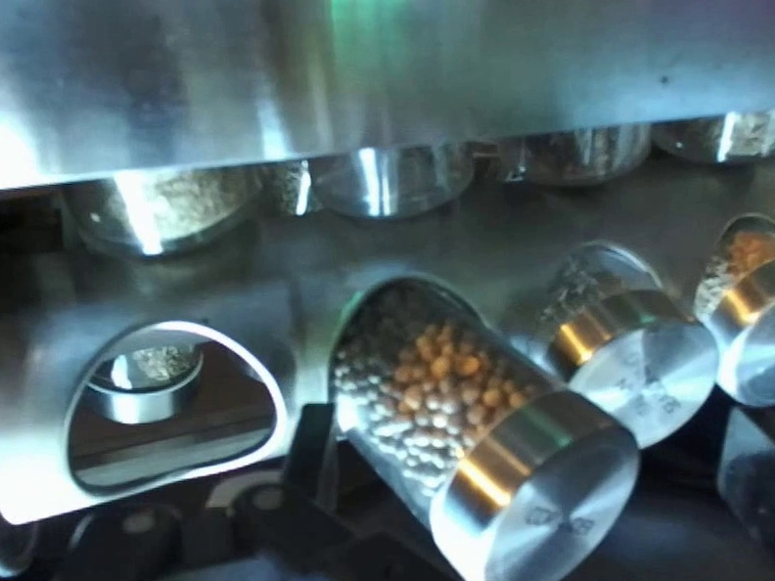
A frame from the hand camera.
<question>Which half of a non-mirrored copy of this photo contains the silver lid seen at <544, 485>, right or left?</question>
<answer>Right</answer>
<question>If something were placed exactly halfway between the spice bottle seen at <735, 138> and the jar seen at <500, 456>, would it appear to the left of the spice bottle seen at <735, 138>?</question>
<answer>Yes</answer>
<question>In a left-right mirrored copy of the photo, which side of the jar is the spice bottle seen at <735, 138> on, right or left?</question>
<answer>Left</answer>
<question>Counting pixel columns from the left edge, does the silver lid come after the middle column?</question>
<answer>Yes</answer>
